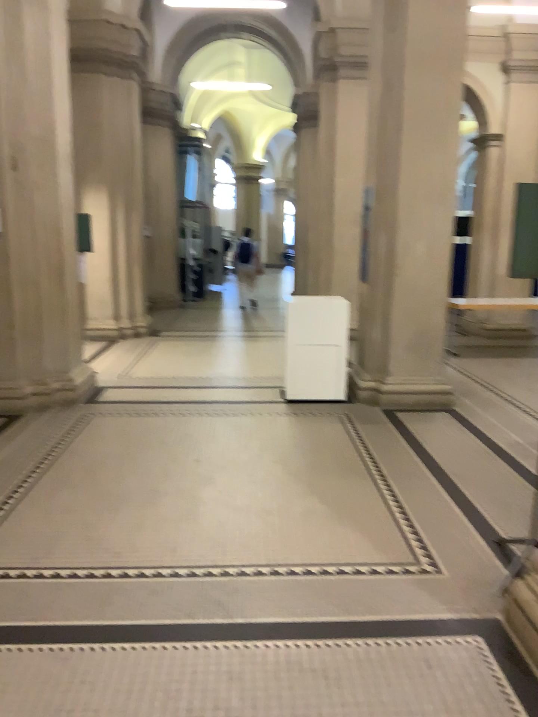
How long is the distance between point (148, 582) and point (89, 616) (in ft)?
1.02

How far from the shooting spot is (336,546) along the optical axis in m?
3.06

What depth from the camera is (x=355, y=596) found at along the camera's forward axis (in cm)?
264

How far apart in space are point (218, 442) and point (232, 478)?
713mm

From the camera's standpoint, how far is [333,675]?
2.17m

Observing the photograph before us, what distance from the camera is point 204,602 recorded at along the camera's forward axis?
8.48 ft

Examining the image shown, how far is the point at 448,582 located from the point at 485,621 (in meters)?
0.30

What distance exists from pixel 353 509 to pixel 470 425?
192 cm

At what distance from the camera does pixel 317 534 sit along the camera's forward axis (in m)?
3.17

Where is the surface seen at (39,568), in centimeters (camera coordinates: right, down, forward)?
(-108, 103, 281)

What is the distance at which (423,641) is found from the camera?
7.70 ft

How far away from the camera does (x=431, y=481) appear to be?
12.7ft

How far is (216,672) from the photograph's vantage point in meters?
2.17

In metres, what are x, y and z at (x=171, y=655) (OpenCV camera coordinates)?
(-0.37, 1.16, 2.26)

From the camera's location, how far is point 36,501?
3541 millimetres

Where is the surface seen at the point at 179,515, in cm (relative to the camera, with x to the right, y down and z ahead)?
(-50, 93, 337)
